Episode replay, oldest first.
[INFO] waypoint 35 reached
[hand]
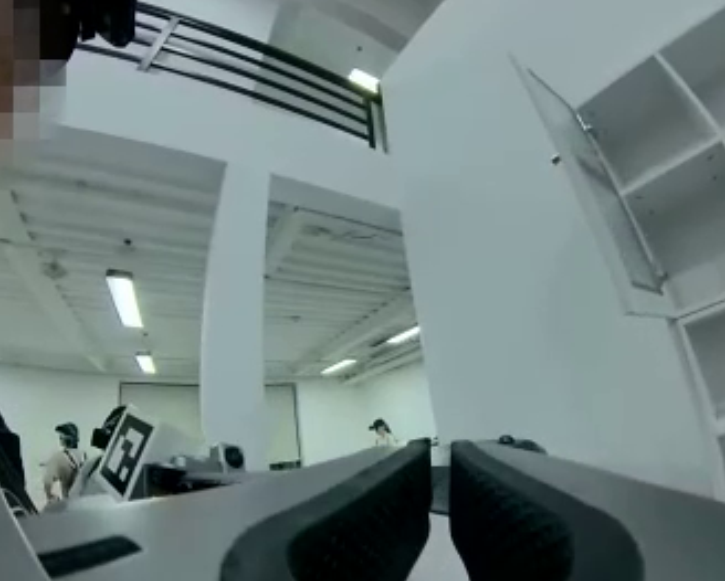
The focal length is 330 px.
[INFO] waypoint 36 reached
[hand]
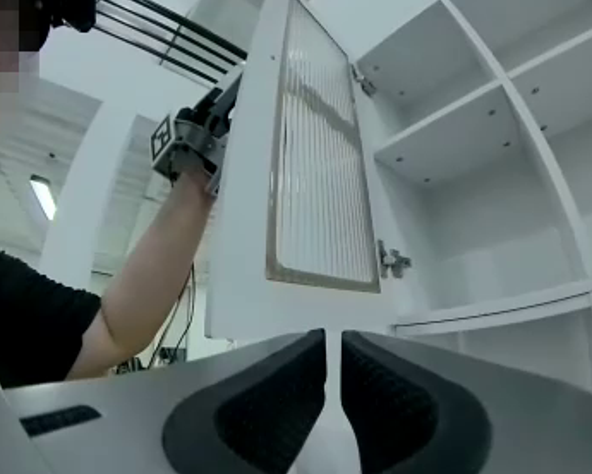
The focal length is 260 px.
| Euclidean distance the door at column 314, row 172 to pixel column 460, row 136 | 1.0 ft. |
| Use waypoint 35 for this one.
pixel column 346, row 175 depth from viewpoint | 6.3 ft. |
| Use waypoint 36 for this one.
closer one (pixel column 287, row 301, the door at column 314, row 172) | Pixel column 287, row 301. |
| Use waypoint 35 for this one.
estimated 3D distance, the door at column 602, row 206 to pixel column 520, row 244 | 2.5 ft. |
